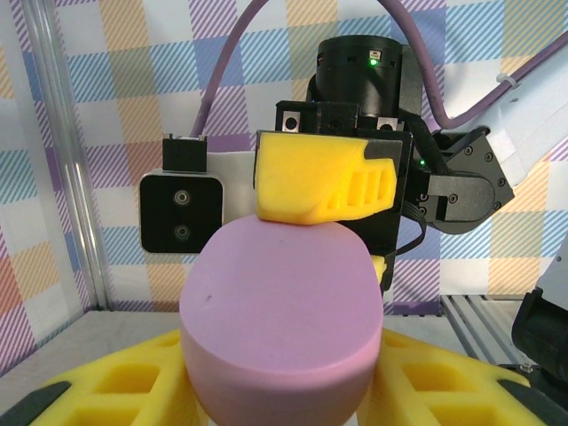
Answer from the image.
### which is deeper point (196, 304) or point (160, 302)
Point (160, 302).

### Find out if point (334, 315) is farther than 4 cm from the camera
Reply YES or NO.
YES.

### How long would a straight line from point (334, 315) to point (160, 302) be?
79.8 cm.

### What distance is point (26, 167) from the camera at?
63.4 cm.

### How long would a straight line from point (196, 304) to point (345, 231) be?
4.2 cm.

### So how far is point (26, 167) from point (128, 27)?
32.2 cm.

### What's the depth to point (472, 312)?
61.1 cm.

